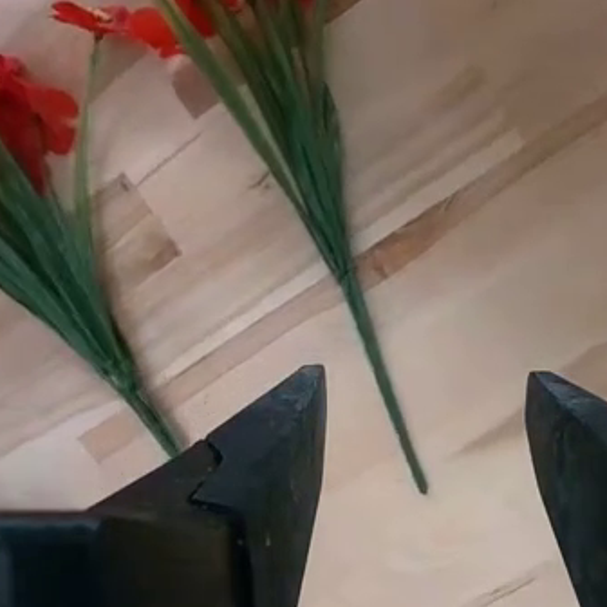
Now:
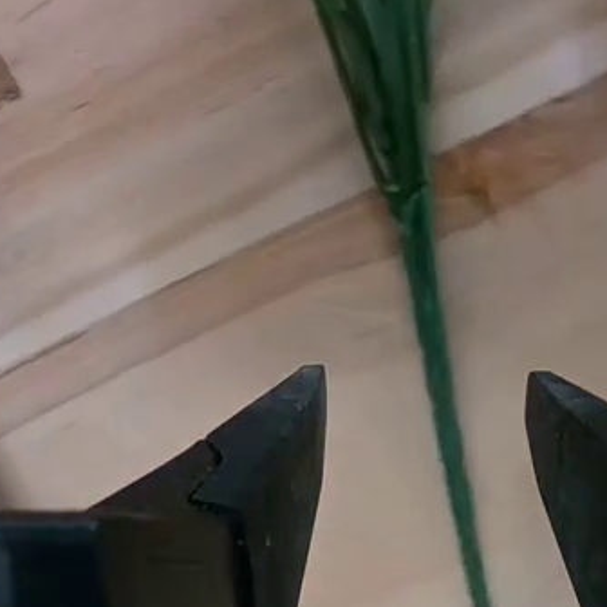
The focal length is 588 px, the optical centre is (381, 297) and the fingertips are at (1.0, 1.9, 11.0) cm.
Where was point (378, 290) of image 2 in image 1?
[339, 318]
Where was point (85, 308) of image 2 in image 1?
[213, 340]
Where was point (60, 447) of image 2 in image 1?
[205, 407]
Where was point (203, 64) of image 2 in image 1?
[253, 232]
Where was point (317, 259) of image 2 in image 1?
[312, 307]
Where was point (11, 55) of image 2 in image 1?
[176, 238]
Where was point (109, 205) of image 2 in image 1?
[220, 295]
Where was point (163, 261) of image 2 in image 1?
[246, 315]
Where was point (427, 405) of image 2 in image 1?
[370, 368]
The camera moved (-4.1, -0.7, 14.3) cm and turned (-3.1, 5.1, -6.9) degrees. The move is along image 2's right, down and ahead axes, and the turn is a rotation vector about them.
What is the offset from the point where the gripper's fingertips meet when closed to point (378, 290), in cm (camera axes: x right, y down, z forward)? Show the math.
Match in image 1: (339, 318)
Lens distortion: small
Without the rotation = (339, 318) rotated by (3.1, -5.1, 6.9) degrees = (286, 278)
Shift in x = 286 - 378 = -92 px
Pixels from centre = 286 - 381 = -95 px
Depth = (focal length × move right - pixels from centre × move ahead) / shift = (588 × (-4.1) - (-95) × 14.3) / (-92) = (-2410.8 - (-1358.5)) / (-92) = -1052.3 / (-92) = 11.4 cm
Right of the camera = (x - centre x) × depth / focal length = (378 - 381) × 11.4 / 588 = -0.1 cm
Down from the camera = (y - centre y) × depth / focal length = (290 - 297) × 11.4 / 588 = -0.1 cm
Offset = (right, down, depth) - fingertips = (-0.1, -0.1, 11.4) - (1.0, 1.9, 11.0) = (-1.1, -2.0, 0.4) cm
Between the fingers? maybe
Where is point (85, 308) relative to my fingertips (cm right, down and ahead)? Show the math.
Match in image 1: (213, 340)
Lens distortion: small
Without the rotation = (213, 340) rotated by (3.1, -5.1, 6.9) degrees = (153, 285)
Shift in x = 153 - 85 = 68 px
Pixels from centre = 153 - 381 = -228 px
Depth = (focal length × move right - pixels from centre × move ahead) / shift = (588 × (-4.1) - (-228) × 14.3) / 68 = (-2410.8 - (-3260.4)) / 68 = 849.6 / 68 = 12.5 cm
Right of the camera = (x - centre x) × depth / focal length = (85 - 381) × 12.5 / 588 = -6.3 cm
Down from the camera = (y - centre y) × depth / focal length = (308 - 297) × 12.5 / 588 = 0.2 cm
Offset = (right, down, depth) - fingertips = (-6.3, 0.2, 12.5) - (1.0, 1.9, 11.0) = (-7.3, -1.7, 1.5) cm
Between the fingers? no
